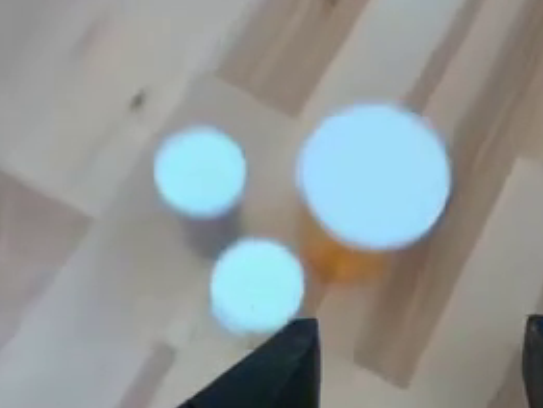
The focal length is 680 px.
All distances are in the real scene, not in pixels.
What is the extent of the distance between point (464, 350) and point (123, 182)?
0.474 ft

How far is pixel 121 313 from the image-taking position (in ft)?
0.817

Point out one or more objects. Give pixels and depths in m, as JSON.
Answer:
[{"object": "big orange bottle", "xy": [369, 182], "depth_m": 0.197}]

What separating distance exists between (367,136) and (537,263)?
106mm

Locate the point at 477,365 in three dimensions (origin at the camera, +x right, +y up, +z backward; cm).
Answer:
(7.8, -6.1, -24.6)

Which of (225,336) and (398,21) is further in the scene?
(398,21)

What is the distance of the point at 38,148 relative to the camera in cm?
26.8

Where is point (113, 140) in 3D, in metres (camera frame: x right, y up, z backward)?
(-0.059, 0.024, -0.270)

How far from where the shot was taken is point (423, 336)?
24.9 centimetres

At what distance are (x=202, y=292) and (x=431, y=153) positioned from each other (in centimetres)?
10.1

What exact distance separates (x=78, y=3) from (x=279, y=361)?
0.781ft

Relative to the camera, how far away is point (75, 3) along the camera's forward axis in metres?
0.288

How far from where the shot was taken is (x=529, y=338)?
0.098m

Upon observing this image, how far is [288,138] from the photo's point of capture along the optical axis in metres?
0.273

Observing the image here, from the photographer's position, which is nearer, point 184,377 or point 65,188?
point 184,377

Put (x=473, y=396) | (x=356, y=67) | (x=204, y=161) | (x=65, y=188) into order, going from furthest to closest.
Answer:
(x=356, y=67) > (x=65, y=188) > (x=473, y=396) > (x=204, y=161)

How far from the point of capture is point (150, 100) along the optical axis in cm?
27.5

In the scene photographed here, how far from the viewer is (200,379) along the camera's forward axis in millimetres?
242
